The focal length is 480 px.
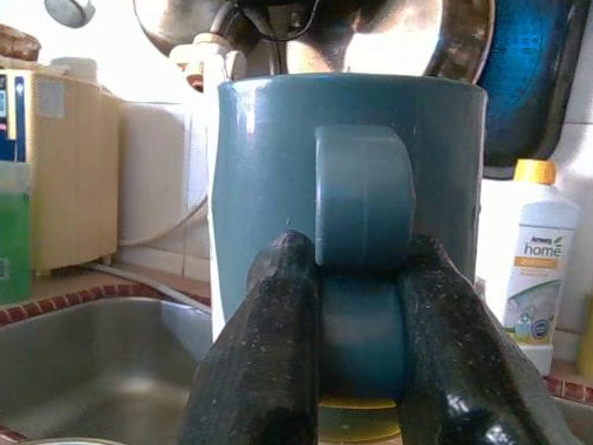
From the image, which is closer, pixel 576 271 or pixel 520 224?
pixel 520 224

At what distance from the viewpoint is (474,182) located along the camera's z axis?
12.4cm

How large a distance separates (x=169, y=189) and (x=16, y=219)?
0.24 metres

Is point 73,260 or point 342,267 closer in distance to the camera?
point 342,267

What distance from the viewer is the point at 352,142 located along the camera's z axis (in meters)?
0.09

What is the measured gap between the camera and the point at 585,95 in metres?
0.51

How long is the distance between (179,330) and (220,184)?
1.891ft

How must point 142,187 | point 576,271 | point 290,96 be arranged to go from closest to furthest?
1. point 290,96
2. point 576,271
3. point 142,187

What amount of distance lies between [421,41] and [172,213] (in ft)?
1.53

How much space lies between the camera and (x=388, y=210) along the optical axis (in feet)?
0.25

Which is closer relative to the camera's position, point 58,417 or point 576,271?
point 576,271

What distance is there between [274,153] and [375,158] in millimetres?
35

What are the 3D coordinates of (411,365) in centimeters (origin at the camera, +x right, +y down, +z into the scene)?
(1.7, 2.2, 7.0)

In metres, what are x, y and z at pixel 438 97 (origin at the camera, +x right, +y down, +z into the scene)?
(0.033, -0.029, 0.109)

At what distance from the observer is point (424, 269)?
0.263ft

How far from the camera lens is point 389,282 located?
0.08 metres

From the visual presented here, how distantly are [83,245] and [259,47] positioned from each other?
391 mm

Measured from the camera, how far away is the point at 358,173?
7.9 centimetres

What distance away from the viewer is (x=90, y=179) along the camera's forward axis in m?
0.72

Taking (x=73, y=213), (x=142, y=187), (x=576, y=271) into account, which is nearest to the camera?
(x=576, y=271)

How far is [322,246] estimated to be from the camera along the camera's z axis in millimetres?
80

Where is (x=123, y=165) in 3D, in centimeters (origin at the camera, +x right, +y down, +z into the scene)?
(-28.9, -9.5, 79.9)

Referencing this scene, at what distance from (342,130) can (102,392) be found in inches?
26.20
